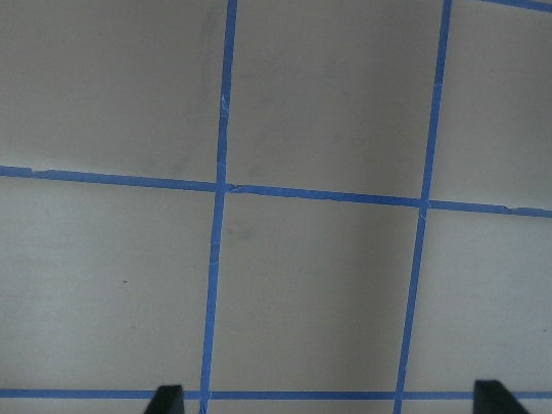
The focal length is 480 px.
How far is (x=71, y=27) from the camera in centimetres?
48.1

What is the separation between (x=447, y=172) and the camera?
21.50 inches

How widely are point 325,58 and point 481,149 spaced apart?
21.1 centimetres

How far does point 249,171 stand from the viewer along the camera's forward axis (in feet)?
1.698

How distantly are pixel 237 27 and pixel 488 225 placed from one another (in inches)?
14.32

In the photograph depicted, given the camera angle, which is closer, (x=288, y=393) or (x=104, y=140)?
(x=104, y=140)

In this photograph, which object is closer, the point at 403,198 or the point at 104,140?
the point at 104,140

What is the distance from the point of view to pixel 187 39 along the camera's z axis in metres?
0.496

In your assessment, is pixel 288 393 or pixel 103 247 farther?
pixel 288 393

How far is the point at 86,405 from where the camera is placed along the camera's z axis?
0.521 m

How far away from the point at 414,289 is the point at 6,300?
44.8cm

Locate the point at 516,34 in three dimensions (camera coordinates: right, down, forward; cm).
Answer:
(27.5, -19.7, 54.0)

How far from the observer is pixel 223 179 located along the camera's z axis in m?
0.515

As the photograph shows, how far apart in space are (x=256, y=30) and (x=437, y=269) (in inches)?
13.32

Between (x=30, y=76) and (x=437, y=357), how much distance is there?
21.50 inches

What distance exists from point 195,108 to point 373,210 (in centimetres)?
22.5

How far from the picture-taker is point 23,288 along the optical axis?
501 mm

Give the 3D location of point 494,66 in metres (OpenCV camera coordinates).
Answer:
(0.249, -0.160, 0.540)

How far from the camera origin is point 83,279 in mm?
507

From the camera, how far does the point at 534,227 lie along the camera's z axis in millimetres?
567

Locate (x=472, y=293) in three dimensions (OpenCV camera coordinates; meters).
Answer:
(0.238, 0.105, 0.566)
